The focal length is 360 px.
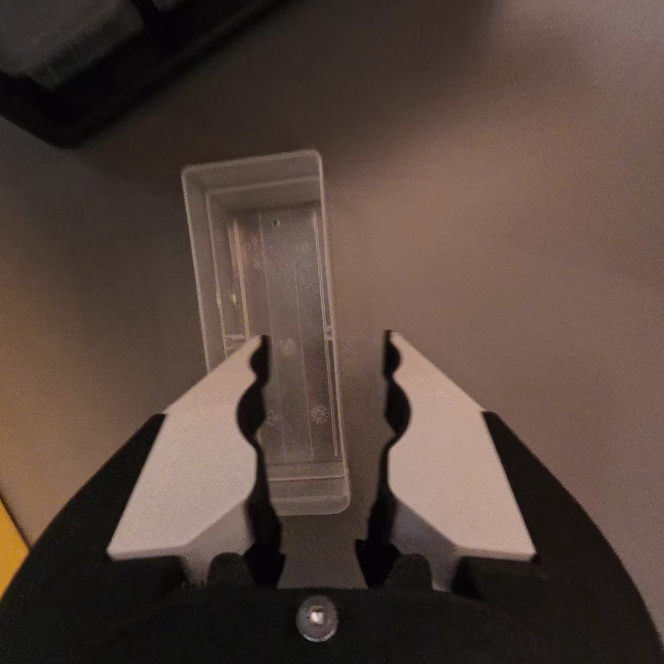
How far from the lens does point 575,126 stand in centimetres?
17.5

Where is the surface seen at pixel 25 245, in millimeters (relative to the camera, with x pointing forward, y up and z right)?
(196, 45, -164)

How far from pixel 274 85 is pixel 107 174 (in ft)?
0.313

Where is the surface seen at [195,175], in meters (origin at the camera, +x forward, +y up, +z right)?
(0.156, 0.063, -0.057)

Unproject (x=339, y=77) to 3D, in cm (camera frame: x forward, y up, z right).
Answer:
(18.3, 11.8, 0.3)

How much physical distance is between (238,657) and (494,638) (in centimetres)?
3.4

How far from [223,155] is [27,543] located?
0.246 metres

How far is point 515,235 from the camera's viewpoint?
177 mm

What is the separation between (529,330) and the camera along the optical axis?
17.6 centimetres

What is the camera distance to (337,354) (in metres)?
0.181

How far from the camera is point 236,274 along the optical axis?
0.608ft

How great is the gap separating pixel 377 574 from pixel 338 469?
0.201 feet

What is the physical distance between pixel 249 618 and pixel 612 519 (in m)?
0.204

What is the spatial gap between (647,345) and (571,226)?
67 mm

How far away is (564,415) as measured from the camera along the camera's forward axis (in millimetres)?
174

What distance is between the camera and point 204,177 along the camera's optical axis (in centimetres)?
15.8

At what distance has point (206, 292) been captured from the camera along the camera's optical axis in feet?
0.535

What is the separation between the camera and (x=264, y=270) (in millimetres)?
185
